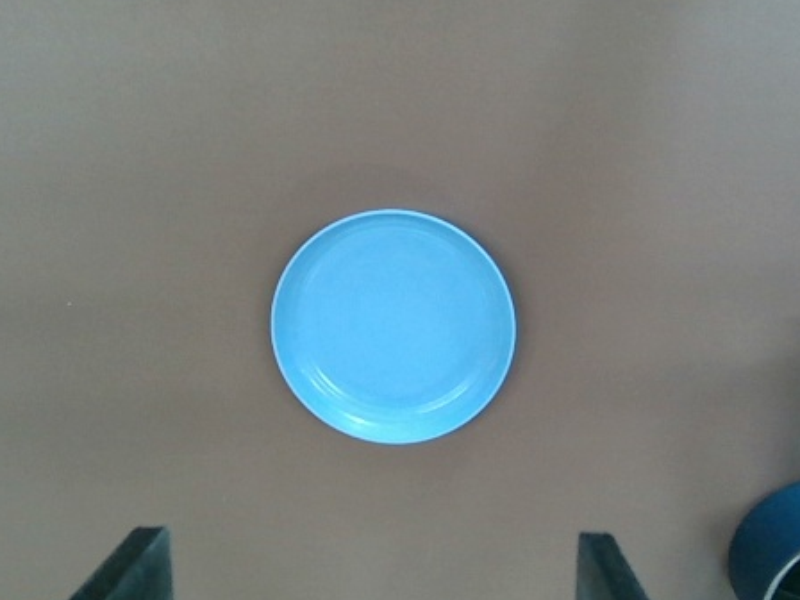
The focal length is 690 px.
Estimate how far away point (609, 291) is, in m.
0.57
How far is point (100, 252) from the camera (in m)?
0.58
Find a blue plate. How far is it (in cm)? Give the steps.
Position in the image: (391, 311)
Edges: (272, 326), (515, 326)
Apparent span = 515 - 272 = 243 px
Real span: about 20.0 cm
Depth = focal length * real span / apparent span = 690 * 20.0 / 243 = 56.8 cm
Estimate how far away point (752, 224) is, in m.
0.55
